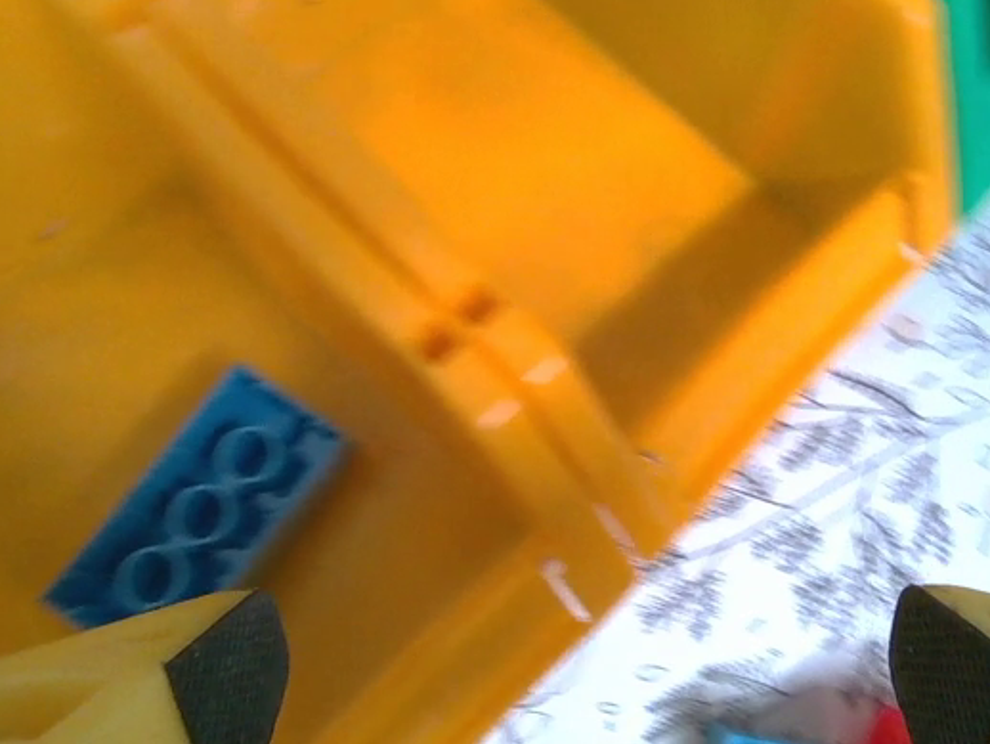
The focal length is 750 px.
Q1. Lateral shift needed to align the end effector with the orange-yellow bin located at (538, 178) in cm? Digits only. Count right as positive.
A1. -1.2

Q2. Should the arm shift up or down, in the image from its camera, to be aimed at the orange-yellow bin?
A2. up

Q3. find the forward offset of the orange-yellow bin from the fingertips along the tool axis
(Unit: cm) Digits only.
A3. 15.0

